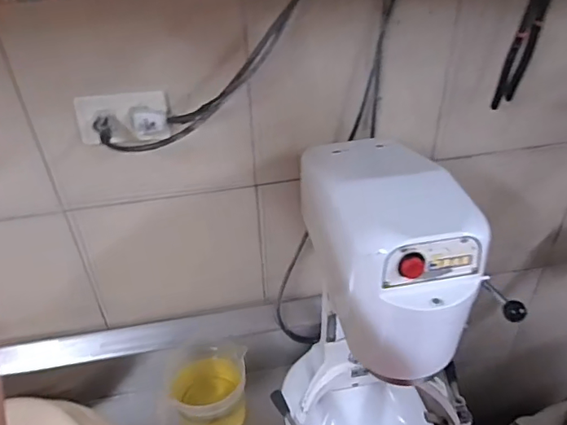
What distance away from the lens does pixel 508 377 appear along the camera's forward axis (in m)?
1.278

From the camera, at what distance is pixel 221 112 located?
0.745 meters

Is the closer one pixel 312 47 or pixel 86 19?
pixel 86 19

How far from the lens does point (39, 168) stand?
72.9 centimetres

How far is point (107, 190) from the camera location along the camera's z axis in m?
0.793

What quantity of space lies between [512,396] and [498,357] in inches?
4.89

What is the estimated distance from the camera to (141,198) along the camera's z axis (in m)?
0.820

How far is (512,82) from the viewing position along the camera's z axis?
2.470 ft

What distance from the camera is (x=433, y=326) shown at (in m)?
0.561

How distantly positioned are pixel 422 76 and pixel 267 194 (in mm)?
294

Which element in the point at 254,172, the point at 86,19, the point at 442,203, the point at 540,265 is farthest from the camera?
the point at 540,265

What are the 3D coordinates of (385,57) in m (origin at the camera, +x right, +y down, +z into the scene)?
(0.144, -0.218, 0.758)

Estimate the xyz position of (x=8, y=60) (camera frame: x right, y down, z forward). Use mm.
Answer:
(-337, -184, 644)

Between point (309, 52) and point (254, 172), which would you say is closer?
point (309, 52)

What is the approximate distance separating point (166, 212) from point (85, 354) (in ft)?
1.003

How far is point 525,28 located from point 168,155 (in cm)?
52.2

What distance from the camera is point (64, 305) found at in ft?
2.836

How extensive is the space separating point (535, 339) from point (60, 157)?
45.30 inches

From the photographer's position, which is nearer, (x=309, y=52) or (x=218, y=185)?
(x=309, y=52)

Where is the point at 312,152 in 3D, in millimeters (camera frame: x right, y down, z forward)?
(39, -80, 716)

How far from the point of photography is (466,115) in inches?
32.49

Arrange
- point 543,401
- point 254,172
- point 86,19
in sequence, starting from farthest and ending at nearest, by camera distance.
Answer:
point 543,401 → point 254,172 → point 86,19

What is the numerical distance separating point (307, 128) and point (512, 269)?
23.80 inches
